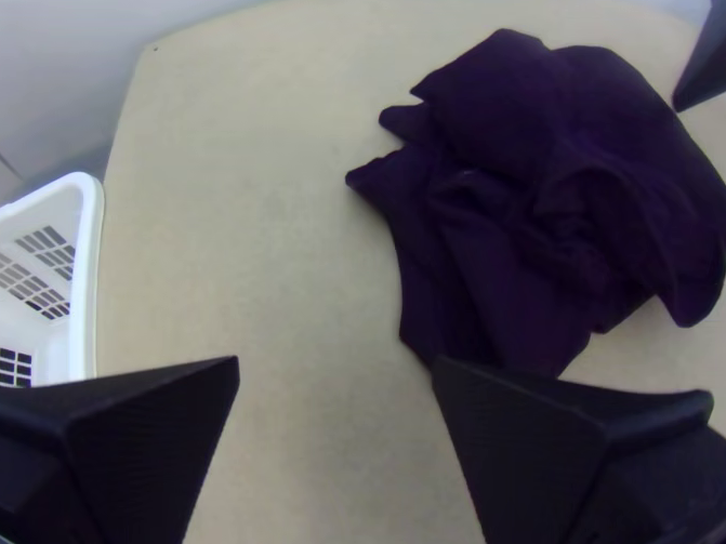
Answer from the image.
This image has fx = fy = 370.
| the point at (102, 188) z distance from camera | 0.278 m |
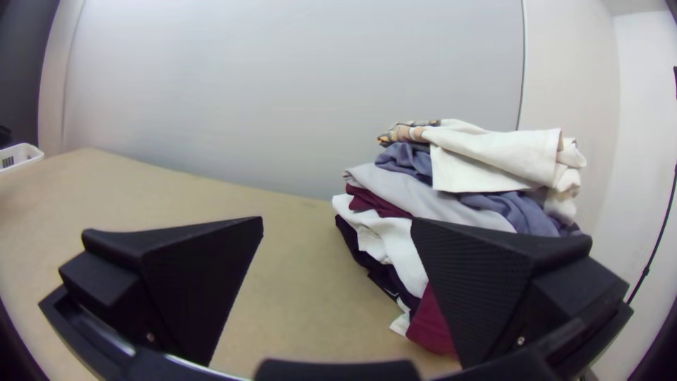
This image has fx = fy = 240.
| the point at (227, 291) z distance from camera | 0.070 m |
